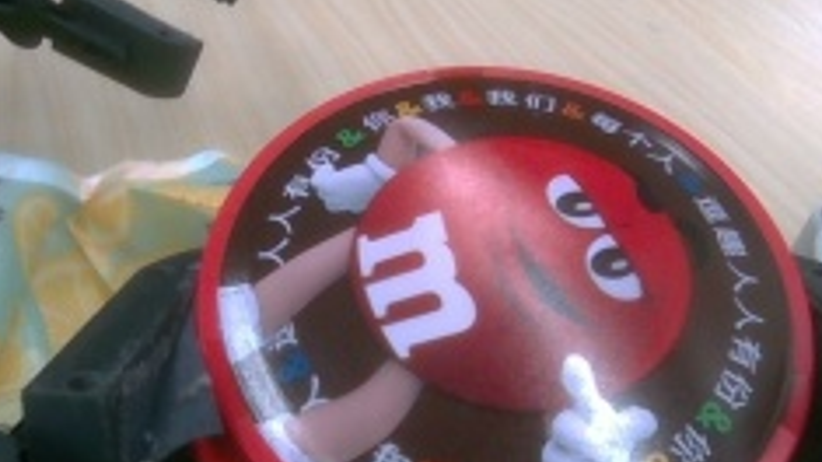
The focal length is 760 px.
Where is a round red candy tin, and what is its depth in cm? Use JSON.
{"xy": [501, 313], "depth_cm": 7.7}
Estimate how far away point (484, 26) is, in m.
0.418
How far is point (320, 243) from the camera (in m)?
0.082
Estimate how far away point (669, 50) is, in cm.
41.5
